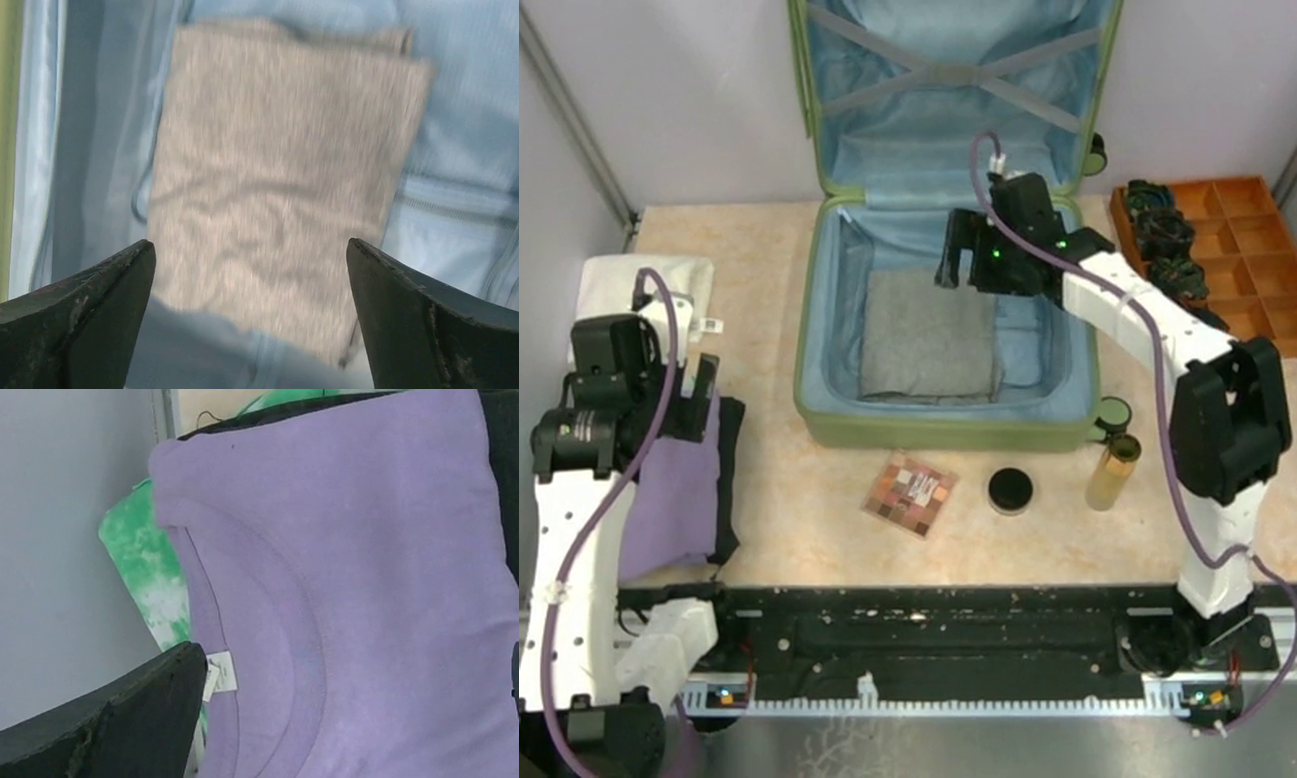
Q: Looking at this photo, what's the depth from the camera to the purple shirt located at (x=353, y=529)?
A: 0.282m
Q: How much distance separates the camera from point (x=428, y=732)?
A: 0.275m
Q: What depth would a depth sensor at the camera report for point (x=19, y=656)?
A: 0.364m
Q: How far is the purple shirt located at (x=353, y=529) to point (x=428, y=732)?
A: 0.115m
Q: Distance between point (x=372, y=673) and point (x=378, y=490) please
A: 0.099m
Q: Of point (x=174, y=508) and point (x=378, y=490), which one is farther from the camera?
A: Point (x=174, y=508)
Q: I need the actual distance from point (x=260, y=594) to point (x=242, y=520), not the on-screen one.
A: 0.043m
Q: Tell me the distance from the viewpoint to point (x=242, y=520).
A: 0.309m
